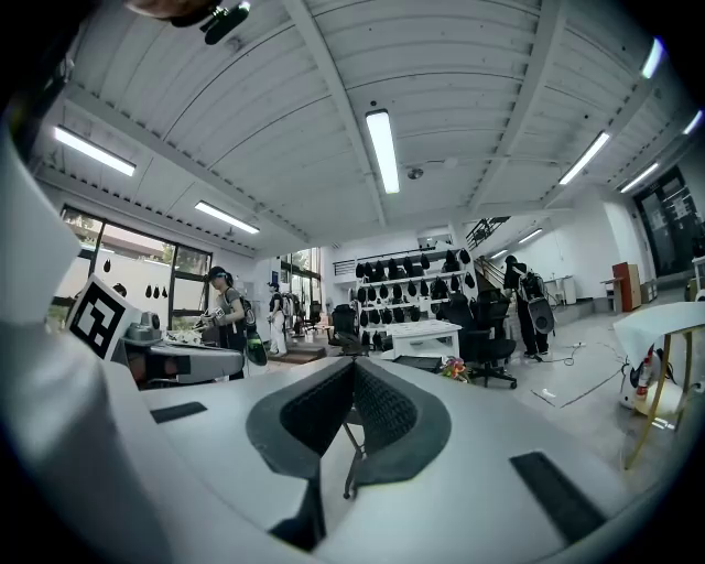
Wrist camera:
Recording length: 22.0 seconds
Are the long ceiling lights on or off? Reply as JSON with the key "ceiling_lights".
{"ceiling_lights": "on"}
Hey, which is nearer the camera, the box at (421,361) or pixel (300,156)?
The box at (421,361)
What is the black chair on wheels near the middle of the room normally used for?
It is normally used for sitting on, usually at a desk.
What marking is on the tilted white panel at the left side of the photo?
A black and white square marker pattern
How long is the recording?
The recording is 22.0 seconds long.
